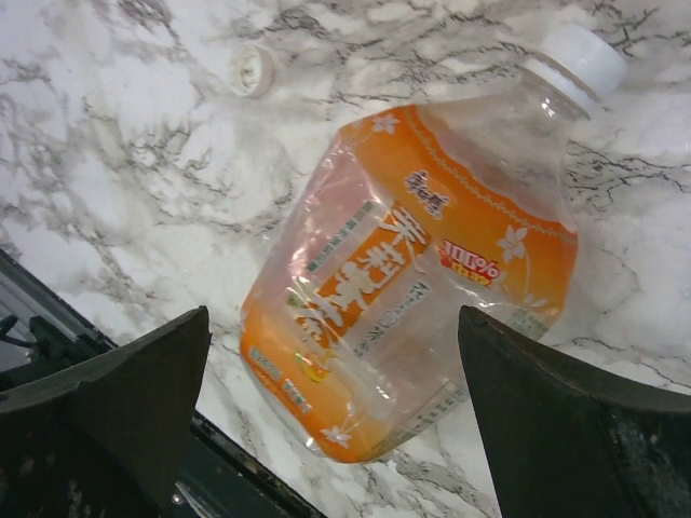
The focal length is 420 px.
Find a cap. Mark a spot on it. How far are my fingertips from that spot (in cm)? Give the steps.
Where the fingertips would meet: at (332, 317), depth ≈ 14.9 cm
Cap: at (584, 54), depth ≈ 12.8 cm
Forward = object depth − fingertip depth = 12.8 − 14.9 = -2.1 cm
Right of the fingertips ≈ 7.8 cm
Down from the fingertips ≈ -8.3 cm
Distance = √(forward² + right² + down²) = √((-2.1)² + 7.8² + (-8.3)²) = 11.6 cm
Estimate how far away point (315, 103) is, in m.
0.24
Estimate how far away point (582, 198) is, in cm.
18.1
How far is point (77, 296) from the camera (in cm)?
44.4
